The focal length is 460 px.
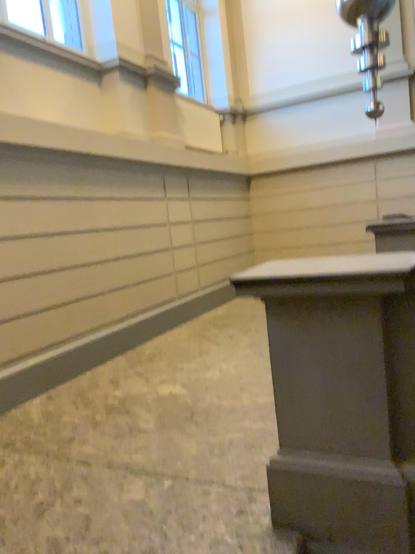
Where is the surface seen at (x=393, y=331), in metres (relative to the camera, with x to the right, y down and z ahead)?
(0.61, 0.20, 1.51)

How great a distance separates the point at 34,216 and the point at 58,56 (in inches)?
76.1

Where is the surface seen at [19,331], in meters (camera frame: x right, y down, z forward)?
(-1.43, 0.46, 3.52)

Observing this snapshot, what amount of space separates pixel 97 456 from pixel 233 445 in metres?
0.73

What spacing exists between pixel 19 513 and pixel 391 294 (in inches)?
71.4

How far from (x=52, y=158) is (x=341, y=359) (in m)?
3.18

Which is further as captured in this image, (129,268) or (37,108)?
(129,268)

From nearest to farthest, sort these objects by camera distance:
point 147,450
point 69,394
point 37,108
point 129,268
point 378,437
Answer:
1. point 378,437
2. point 147,450
3. point 69,394
4. point 37,108
5. point 129,268

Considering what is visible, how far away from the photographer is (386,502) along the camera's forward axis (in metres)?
1.55

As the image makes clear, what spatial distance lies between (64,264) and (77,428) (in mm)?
1581

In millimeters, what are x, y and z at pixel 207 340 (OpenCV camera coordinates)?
(10, 708, 4734)

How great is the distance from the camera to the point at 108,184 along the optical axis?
460 cm

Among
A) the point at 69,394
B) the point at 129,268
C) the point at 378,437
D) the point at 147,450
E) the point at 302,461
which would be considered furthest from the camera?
the point at 129,268

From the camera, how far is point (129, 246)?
4.86m

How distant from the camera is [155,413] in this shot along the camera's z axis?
295 cm

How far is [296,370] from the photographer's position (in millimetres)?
1661

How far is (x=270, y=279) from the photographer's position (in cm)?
159

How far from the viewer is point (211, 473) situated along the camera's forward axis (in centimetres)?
217

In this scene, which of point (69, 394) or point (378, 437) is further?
point (69, 394)

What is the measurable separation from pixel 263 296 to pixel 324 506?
2.58 feet

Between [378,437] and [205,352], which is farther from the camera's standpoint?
[205,352]

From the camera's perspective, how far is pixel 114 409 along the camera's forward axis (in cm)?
310

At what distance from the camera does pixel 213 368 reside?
12.3 feet
